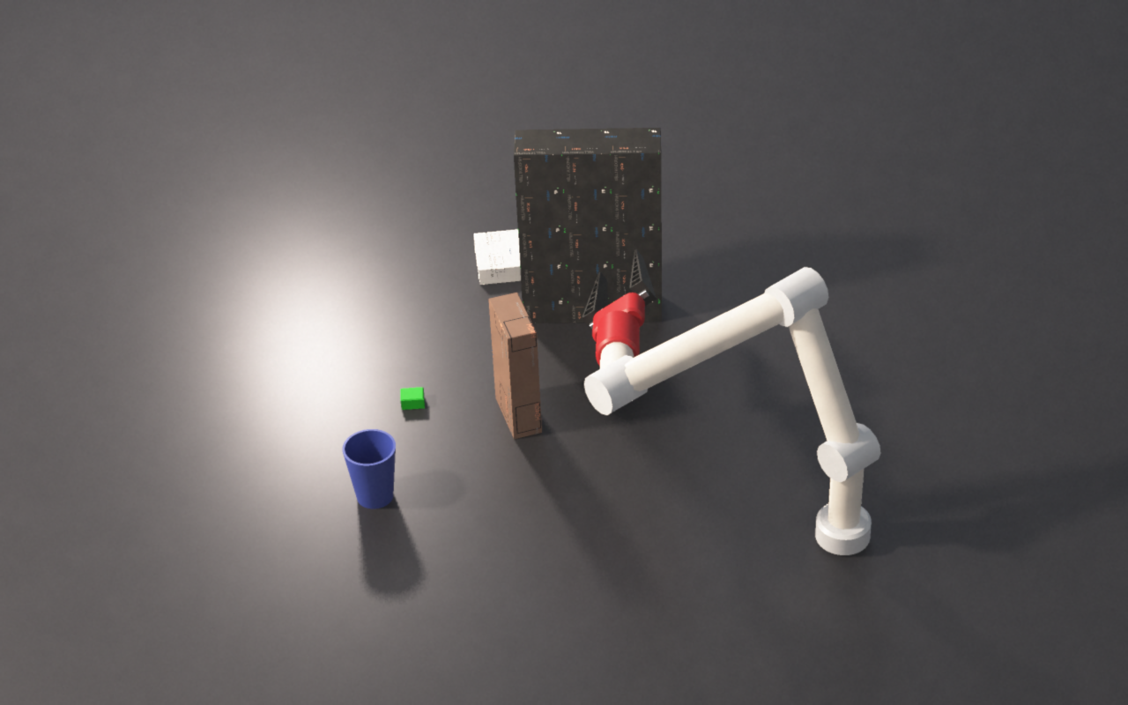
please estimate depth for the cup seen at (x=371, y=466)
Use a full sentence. In this image, the depth of the cup seen at (x=371, y=466) is roughly 2.69 metres.
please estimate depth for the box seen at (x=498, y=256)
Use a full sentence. In this image, the depth of the box seen at (x=498, y=256) is roughly 3.10 metres.
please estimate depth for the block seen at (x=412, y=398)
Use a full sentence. In this image, the depth of the block seen at (x=412, y=398) is roughly 2.88 metres.
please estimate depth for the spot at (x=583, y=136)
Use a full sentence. In this image, the depth of the spot at (x=583, y=136) is roughly 2.86 metres.
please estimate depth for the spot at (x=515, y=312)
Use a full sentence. In this image, the depth of the spot at (x=515, y=312) is roughly 2.76 metres.
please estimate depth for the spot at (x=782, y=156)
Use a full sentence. In this image, the depth of the spot at (x=782, y=156) is roughly 3.31 metres.
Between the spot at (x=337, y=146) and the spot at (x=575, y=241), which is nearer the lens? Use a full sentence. Of the spot at (x=575, y=241) and the spot at (x=337, y=146), the one in front from the camera's view is the spot at (x=575, y=241).
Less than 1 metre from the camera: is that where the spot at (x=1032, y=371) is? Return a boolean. False
